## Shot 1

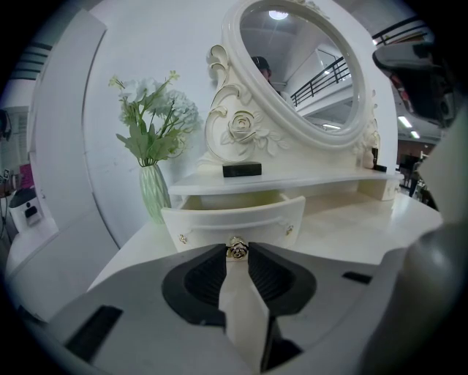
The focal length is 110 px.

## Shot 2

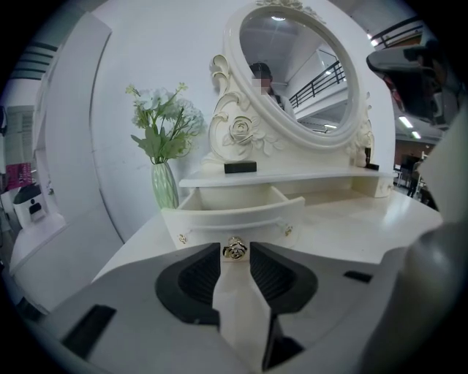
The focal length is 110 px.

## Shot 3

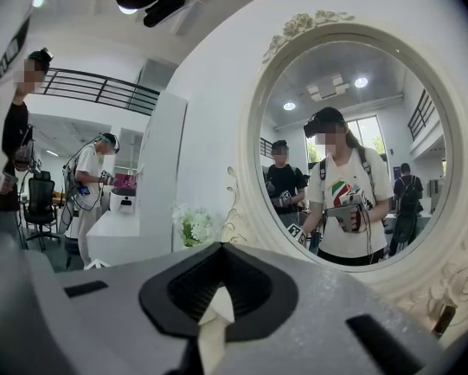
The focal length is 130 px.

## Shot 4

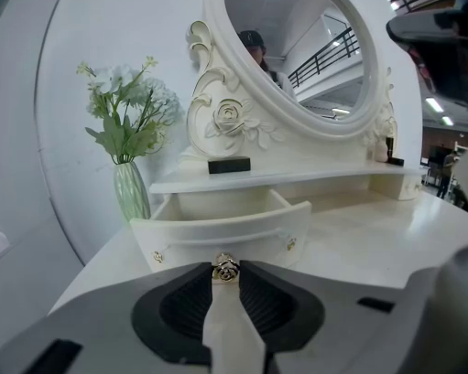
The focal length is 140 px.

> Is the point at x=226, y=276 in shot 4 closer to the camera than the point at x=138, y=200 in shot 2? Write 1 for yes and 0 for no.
1
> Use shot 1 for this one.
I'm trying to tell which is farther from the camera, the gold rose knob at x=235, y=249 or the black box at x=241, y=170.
black box
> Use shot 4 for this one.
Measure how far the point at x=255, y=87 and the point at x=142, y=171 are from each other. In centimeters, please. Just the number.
30.8
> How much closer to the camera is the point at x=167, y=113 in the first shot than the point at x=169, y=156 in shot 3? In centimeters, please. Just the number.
75.7
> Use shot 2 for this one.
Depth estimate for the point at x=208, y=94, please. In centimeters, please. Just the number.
25.0
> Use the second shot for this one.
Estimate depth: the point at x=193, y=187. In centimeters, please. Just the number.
18.6
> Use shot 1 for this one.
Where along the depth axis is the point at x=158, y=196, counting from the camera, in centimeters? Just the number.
18.5
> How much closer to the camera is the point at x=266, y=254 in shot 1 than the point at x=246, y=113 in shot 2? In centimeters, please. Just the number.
17.8
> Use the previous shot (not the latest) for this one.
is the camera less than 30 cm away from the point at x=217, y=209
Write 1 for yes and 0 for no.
0
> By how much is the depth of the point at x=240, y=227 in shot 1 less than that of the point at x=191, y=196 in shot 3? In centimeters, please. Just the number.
57.5
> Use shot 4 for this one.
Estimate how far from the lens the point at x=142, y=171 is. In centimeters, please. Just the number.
28.5
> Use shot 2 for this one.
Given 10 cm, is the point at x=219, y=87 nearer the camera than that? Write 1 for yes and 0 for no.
0
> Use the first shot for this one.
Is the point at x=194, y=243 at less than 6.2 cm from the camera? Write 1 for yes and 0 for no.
0
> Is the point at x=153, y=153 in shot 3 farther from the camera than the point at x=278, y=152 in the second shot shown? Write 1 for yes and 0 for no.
1
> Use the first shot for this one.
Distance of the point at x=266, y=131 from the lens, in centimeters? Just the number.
23.5
